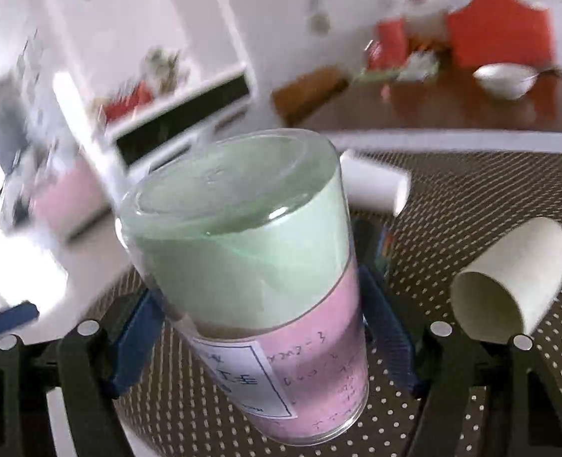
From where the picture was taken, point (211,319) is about 0.077 m away.
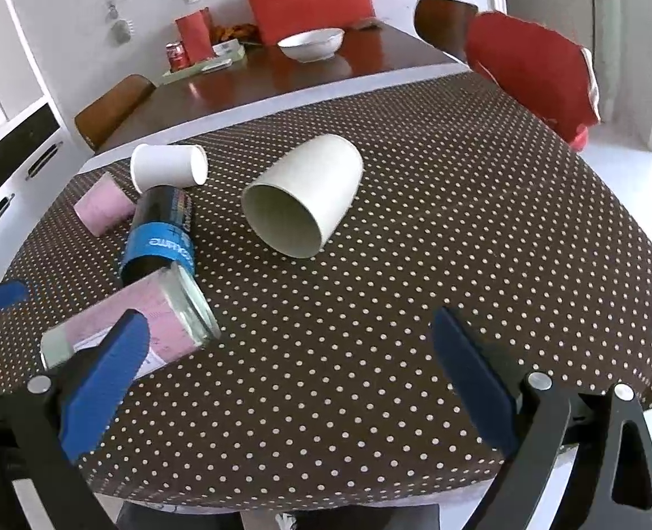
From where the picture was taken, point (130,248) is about 0.268 m away.
